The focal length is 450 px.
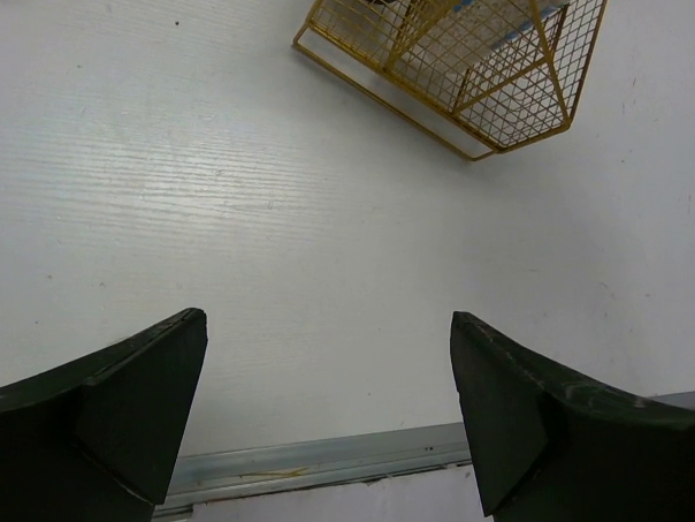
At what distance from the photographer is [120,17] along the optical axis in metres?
0.345

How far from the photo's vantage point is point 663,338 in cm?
59.0

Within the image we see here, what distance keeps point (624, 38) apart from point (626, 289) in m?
0.324

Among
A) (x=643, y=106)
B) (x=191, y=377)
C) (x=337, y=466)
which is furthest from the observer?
(x=643, y=106)

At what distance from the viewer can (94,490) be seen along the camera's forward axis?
0.276ft

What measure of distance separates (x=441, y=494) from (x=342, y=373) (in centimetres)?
16.1

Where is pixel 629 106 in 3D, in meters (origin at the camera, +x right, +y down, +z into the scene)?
(0.365, -0.199, 0.586)

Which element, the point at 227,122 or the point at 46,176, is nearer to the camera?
the point at 46,176

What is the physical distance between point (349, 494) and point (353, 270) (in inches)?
7.87

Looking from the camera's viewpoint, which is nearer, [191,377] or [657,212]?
[191,377]

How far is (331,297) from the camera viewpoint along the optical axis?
40.4 centimetres

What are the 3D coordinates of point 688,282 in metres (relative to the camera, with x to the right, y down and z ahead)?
(0.467, 0.030, 0.617)

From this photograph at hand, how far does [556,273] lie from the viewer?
51.8 cm

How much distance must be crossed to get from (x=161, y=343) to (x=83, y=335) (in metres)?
0.258

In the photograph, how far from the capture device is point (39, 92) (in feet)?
1.051

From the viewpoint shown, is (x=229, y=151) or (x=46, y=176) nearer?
(x=46, y=176)

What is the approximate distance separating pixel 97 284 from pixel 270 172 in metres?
0.162

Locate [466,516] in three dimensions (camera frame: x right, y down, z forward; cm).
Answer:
(11.9, 25.5, 44.4)

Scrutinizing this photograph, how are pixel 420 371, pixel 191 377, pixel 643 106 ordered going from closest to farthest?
1. pixel 191 377
2. pixel 420 371
3. pixel 643 106

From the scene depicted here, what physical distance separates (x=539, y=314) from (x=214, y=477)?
1.216 ft

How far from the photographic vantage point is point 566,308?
1.712 ft

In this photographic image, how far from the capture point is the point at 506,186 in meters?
0.494

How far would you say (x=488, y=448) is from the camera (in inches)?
4.27
